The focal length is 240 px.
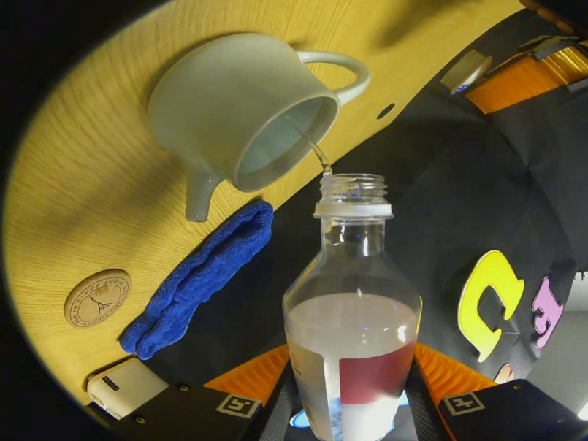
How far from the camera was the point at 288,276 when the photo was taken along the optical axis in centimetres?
41.5

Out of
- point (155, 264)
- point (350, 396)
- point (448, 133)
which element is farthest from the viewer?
point (448, 133)

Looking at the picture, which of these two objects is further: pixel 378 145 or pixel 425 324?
pixel 378 145

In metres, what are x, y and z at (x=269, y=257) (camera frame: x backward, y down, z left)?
(-0.428, 0.076, 0.048)

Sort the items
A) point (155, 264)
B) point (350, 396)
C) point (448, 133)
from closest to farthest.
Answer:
point (350, 396)
point (155, 264)
point (448, 133)

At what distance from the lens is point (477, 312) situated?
38.5 cm

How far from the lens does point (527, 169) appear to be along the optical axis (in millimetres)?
419

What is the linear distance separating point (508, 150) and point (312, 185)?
59.2 centimetres

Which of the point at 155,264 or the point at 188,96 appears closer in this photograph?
the point at 188,96

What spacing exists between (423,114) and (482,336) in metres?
0.710

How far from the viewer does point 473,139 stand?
46.7 centimetres

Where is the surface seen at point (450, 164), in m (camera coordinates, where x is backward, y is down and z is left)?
(-0.509, -0.186, -0.409)

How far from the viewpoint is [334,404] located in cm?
7.3

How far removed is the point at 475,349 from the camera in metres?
0.377

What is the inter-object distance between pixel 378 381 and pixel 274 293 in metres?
0.352

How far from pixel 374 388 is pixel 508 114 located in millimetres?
802

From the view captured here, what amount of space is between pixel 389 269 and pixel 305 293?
0.036m

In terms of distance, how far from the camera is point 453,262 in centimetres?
42.6

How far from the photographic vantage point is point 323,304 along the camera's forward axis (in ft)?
0.262

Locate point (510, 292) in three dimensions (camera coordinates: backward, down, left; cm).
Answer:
(-41.4, 22.6, -60.7)

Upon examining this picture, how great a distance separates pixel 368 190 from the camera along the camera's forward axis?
8.4 cm

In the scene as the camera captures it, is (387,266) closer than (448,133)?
Yes
